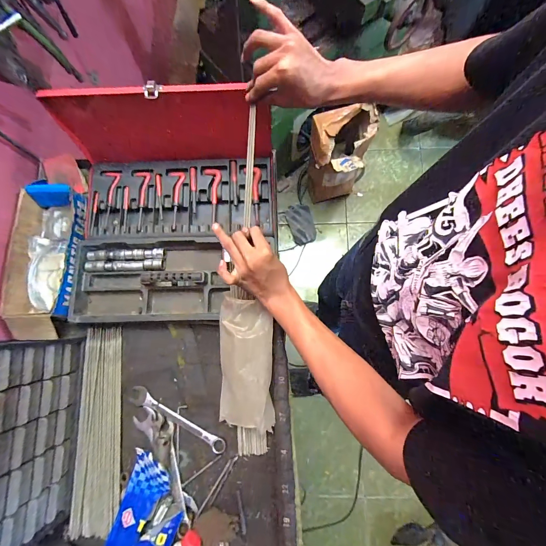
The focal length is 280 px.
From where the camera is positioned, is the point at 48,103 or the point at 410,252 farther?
the point at 48,103

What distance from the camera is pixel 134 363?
513 mm

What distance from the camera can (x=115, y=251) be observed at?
1.804 ft

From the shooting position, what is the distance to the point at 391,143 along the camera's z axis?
1.399m

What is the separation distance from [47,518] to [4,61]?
0.683 metres

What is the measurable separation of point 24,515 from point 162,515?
0.188 meters

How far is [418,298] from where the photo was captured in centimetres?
28.1

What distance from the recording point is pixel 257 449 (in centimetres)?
48.8

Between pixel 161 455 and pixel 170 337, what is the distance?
193mm

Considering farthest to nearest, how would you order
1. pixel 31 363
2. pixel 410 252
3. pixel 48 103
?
pixel 48 103, pixel 31 363, pixel 410 252

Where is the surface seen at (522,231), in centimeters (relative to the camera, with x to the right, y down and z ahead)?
(15.9, -2.6, 17.7)

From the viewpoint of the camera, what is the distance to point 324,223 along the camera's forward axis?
4.468ft

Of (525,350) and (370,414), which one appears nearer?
(525,350)

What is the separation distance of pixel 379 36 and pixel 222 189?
0.873m

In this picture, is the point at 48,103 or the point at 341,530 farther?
the point at 341,530

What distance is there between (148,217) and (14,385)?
0.341 metres

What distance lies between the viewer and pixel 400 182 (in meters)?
1.337

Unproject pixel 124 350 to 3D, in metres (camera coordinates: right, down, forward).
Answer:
(-0.277, 0.144, 0.517)

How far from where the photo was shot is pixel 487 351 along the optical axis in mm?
183

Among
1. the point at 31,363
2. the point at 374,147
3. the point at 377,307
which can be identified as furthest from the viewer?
the point at 374,147

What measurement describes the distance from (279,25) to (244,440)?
64.1 centimetres

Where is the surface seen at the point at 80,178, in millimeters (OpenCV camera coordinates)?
(-408, -200, 589)

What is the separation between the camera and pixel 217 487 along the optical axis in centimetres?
48.2
